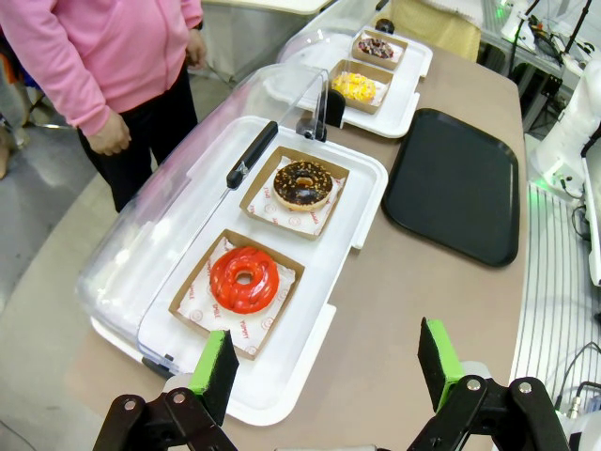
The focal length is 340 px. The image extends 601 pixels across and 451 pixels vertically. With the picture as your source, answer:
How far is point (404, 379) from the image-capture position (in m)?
0.414

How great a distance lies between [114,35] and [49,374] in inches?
55.51

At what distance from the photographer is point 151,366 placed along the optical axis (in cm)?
36.8

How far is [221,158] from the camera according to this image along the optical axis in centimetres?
35.6

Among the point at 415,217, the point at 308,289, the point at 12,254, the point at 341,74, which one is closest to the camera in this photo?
the point at 308,289

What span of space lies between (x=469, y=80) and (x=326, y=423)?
909 mm

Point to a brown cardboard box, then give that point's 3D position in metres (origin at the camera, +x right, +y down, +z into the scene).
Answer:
(202, 272), at (-0.136, 0.057, 0.455)

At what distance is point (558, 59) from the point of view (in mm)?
1262

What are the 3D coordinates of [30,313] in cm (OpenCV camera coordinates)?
(-132.0, 40.5, 125.3)

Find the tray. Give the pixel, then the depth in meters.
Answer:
(455,183), 0.601 meters

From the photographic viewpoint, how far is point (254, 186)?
20.88 inches

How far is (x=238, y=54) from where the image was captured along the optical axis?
1917 millimetres

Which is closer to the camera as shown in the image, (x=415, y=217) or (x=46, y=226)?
(x=415, y=217)

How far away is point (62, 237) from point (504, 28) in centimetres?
257.6

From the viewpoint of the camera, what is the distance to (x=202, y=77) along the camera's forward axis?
2127mm

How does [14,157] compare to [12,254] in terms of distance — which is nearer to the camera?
[12,254]

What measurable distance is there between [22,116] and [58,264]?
1.522 metres

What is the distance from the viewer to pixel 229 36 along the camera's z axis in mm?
1764

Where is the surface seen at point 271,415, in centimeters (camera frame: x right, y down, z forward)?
(-3.4, 21.7, 35.7)
